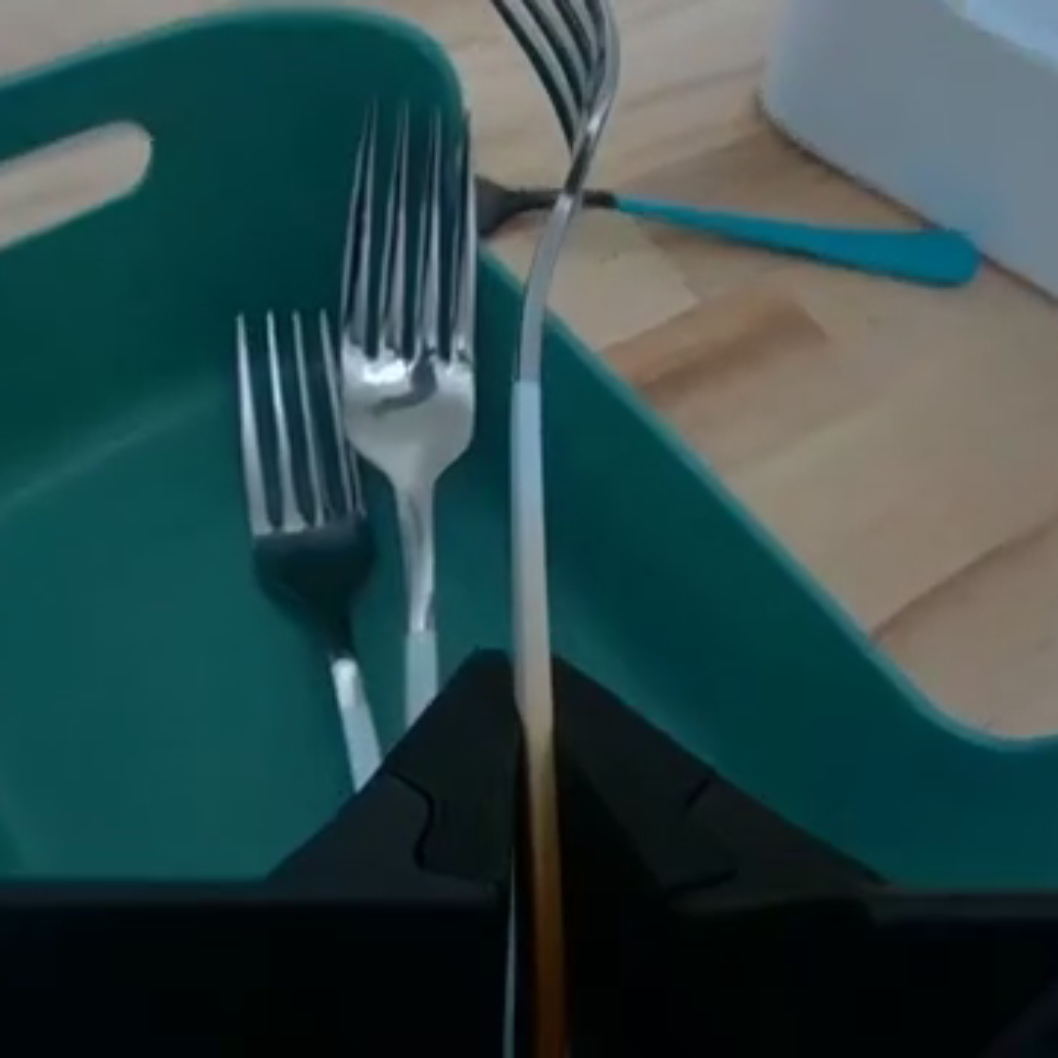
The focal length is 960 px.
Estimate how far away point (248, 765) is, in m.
0.177
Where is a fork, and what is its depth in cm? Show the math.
Pixel: (310, 542)
Opposite edges: (253, 558), (372, 541)
Apparent span = sqrt((372 - 253)**2 + (558 - 541)**2) = 120 px
Actual span ~ 2.3 cm
Distance from the camera = focal length * actual span / apparent span = 960 * 2.3 / 120 = 18.4 cm
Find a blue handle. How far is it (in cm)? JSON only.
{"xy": [933, 254], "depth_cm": 27.5}
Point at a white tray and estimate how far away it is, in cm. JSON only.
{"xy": [1050, 119], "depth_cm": 23.9}
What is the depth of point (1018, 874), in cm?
14.6
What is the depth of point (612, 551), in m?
0.188
